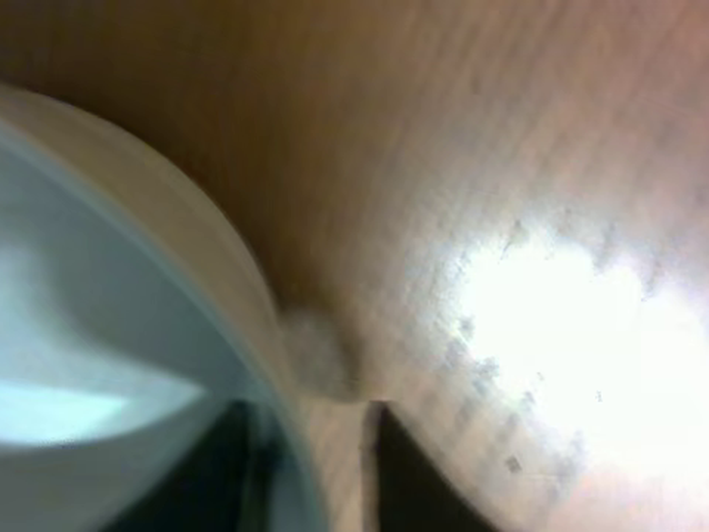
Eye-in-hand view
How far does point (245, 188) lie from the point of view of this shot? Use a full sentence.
Relative to the camera, point (245, 188) sits at a depth of 8.5 cm.

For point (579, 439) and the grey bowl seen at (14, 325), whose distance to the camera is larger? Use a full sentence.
Of the two, point (579, 439) and the grey bowl seen at (14, 325), the farther is point (579, 439).

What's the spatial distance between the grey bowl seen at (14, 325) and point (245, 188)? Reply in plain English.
Straight-line distance, the grey bowl seen at (14, 325) to point (245, 188): 5.4 cm.

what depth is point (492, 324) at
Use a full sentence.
The camera sees point (492, 324) at a depth of 9.8 cm.

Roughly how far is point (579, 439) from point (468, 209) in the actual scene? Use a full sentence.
distance from point (579, 439) to point (468, 209) is roughly 6.1 cm

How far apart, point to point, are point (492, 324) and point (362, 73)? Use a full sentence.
Between point (492, 324) and point (362, 73), the distance is 5.4 cm.

